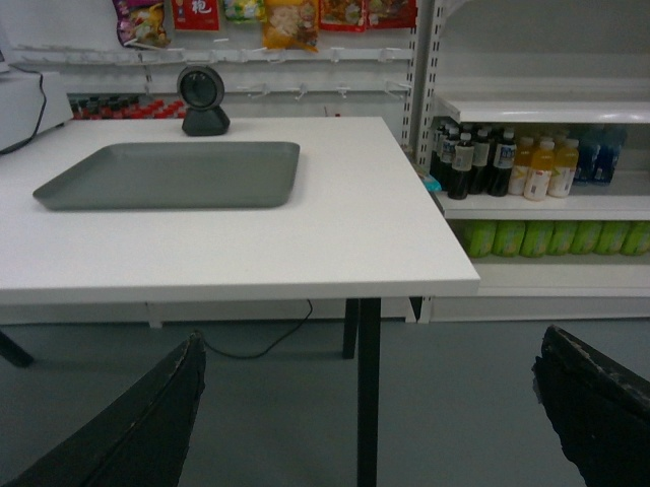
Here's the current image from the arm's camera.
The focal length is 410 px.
Along the camera's viewing axis, the point at [527, 141] is 1.3 meters out.
The point at [273, 215] appears at a camera distance of 0.5 meters.
From where the picture was taken, the point at [453, 124] is about 1.4 meters away.
In this photo, of the point at [117, 431] and the point at [559, 151], the more distant one is the point at [559, 151].
The distance from the camera to the point at [196, 24] is 1.3 meters.
From where the picture was taken, the point at [315, 70] is about 1.4 meters away.
